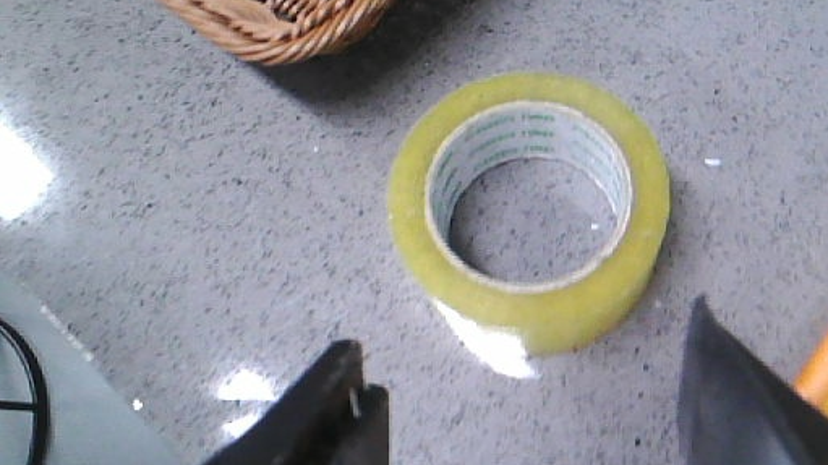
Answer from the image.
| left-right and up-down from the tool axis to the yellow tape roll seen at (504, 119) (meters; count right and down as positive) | -0.008, 0.025 |
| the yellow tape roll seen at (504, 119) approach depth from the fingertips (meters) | 0.224 |
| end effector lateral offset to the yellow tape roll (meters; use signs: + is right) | -0.008 |
